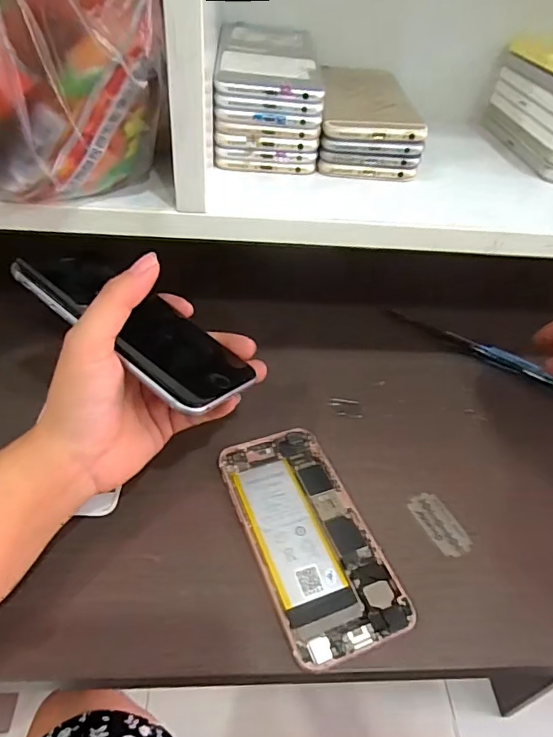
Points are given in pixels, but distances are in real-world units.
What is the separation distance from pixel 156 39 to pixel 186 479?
0.231m

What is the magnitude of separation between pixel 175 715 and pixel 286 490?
855 millimetres

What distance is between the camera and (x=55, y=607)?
0.826ft

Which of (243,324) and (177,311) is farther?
(243,324)

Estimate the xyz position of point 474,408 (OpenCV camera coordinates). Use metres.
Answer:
(0.148, 0.030, 0.374)

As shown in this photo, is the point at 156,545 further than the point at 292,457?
No

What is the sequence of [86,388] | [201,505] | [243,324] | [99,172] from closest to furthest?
1. [86,388]
2. [99,172]
3. [201,505]
4. [243,324]

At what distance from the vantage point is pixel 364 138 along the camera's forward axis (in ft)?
1.009

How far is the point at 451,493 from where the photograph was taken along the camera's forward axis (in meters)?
0.320

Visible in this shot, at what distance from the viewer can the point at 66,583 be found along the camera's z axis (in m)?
0.261

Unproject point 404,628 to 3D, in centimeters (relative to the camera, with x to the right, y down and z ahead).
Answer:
(6.4, 13.1, 25.1)

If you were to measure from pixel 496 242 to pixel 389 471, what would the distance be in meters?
0.156

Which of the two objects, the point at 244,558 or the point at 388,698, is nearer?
the point at 244,558

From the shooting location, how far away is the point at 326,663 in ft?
0.777

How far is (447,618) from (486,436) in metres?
0.142

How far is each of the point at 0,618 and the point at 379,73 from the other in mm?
436

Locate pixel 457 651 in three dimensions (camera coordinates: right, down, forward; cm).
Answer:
(9.1, 14.3, 25.1)

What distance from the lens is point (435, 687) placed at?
3.274 ft

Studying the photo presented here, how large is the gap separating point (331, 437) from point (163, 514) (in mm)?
120

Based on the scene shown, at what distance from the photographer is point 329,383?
37.7cm

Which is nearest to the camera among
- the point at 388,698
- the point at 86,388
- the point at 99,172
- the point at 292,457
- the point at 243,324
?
the point at 86,388

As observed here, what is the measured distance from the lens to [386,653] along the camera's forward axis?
0.801 ft

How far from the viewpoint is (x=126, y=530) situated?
28.4 centimetres
